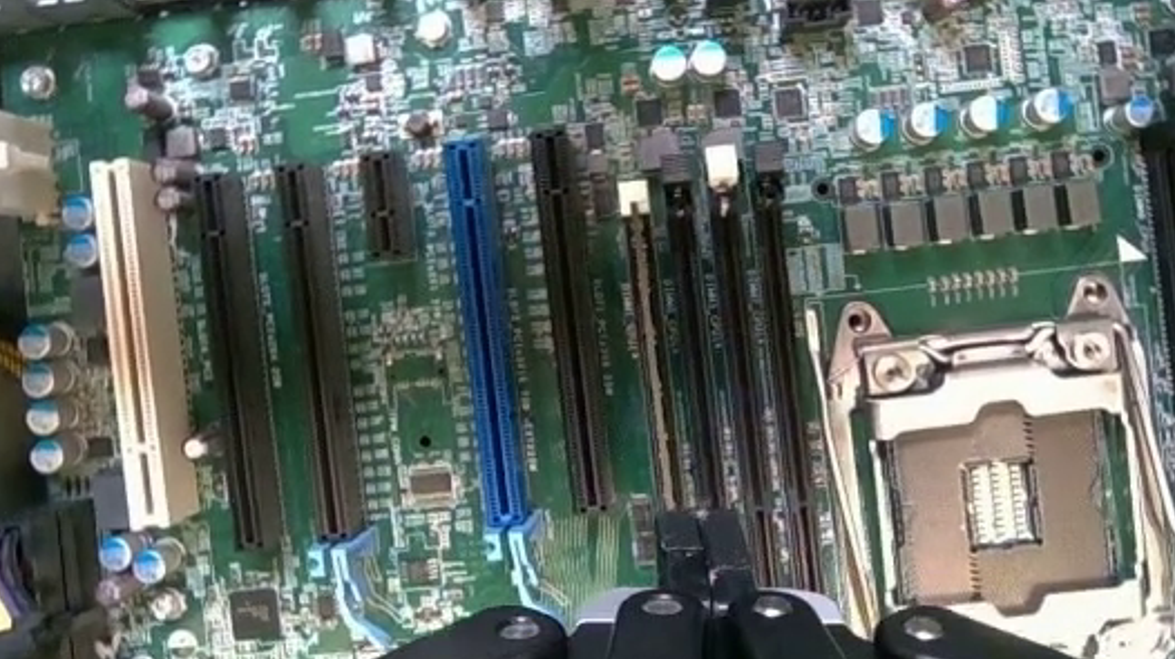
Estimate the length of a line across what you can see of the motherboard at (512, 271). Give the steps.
Real size ≈ 27.4 cm
Edges: (30, 293), (1155, 244)
Size in pixels = √((1155 − 30)² + (293 − 244)²) = 1126 px
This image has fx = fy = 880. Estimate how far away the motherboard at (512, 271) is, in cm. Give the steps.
Distance from the camera = focal length × real size ÷ size in pixels = 880 × 27.4 ÷ 1126 = 21.4 cm
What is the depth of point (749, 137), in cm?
21.1
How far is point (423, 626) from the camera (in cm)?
21.3
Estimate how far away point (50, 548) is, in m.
0.198
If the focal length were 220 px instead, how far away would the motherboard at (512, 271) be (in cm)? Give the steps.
Distance from the camera = focal length × real size ÷ size in pixels = 220 × 27.4 ÷ 1126 = 5.4 cm
